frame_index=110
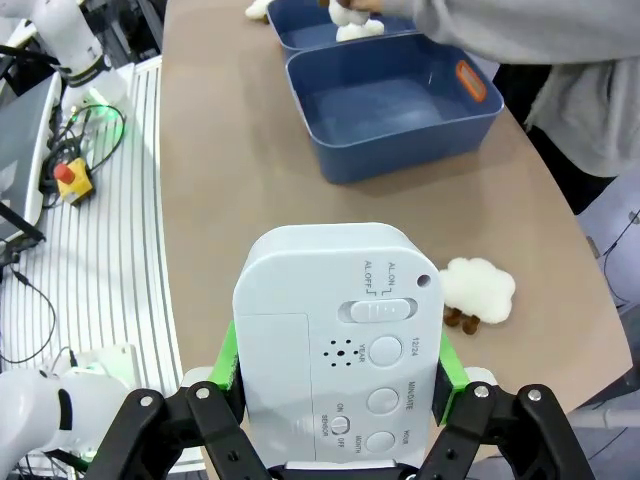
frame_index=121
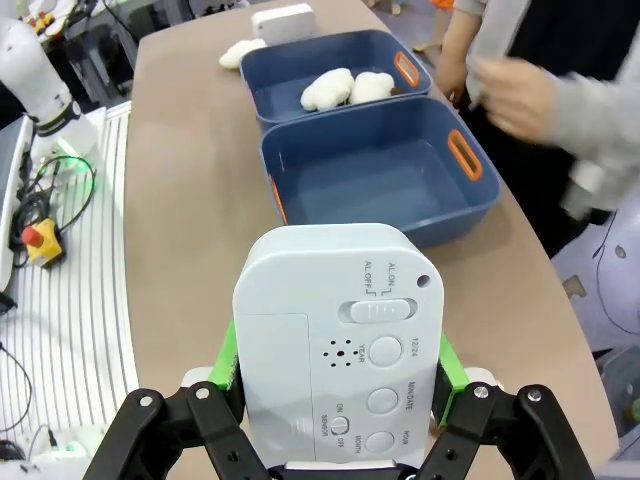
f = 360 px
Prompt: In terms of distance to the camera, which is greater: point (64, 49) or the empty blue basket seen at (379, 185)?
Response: Point (64, 49).

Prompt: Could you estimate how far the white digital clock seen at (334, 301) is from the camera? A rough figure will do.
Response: 11 centimeters.

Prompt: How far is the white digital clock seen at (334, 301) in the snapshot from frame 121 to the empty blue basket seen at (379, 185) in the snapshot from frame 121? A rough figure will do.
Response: 44 centimeters.

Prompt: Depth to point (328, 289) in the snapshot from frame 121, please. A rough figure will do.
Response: 10 centimeters.

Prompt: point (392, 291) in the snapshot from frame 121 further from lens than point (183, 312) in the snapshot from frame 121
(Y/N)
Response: N.

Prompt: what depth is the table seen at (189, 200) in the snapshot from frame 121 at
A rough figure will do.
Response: 53 centimeters.

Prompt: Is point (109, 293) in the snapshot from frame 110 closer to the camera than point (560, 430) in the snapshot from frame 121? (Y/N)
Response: N.

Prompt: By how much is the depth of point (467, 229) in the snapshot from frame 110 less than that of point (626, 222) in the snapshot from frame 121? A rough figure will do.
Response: 101 centimeters.

